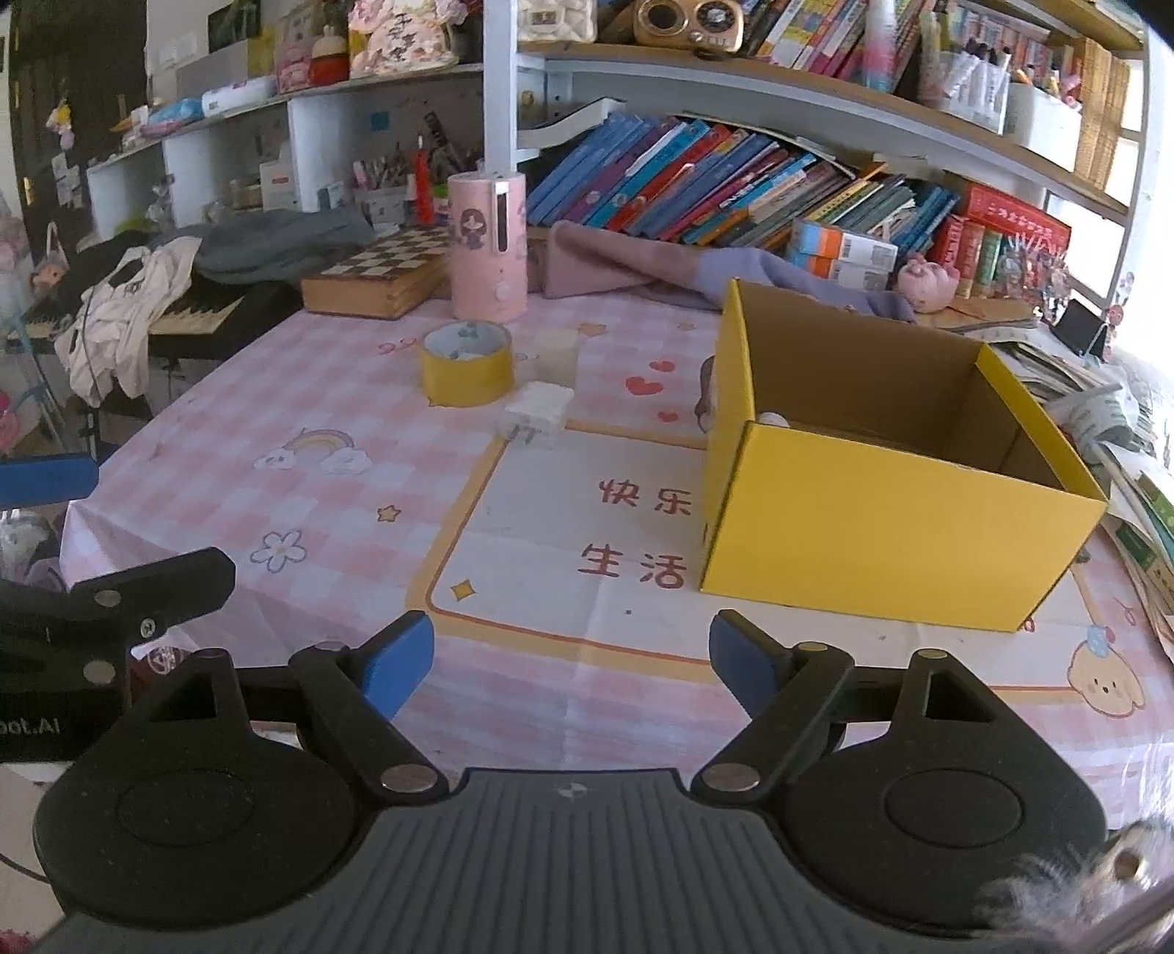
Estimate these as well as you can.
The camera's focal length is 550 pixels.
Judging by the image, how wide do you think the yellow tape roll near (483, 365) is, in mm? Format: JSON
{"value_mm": 78}

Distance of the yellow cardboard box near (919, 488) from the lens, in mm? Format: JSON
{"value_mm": 232}

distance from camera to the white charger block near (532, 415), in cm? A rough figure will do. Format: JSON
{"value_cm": 40}

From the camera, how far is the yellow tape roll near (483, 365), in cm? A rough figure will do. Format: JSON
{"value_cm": 44}

